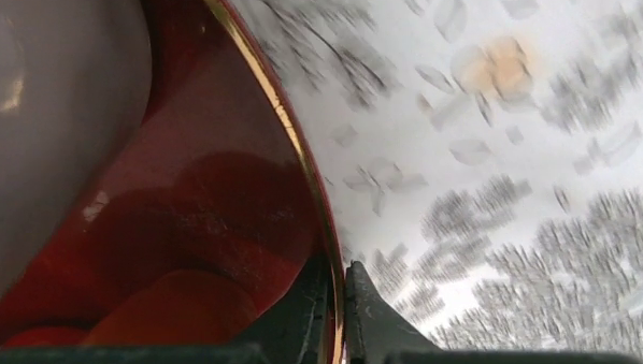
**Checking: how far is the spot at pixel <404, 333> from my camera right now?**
0.085m

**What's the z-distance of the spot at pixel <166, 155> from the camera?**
0.131m

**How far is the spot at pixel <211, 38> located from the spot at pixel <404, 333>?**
0.079m

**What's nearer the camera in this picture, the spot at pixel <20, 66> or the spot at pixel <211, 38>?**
The spot at pixel <20, 66>

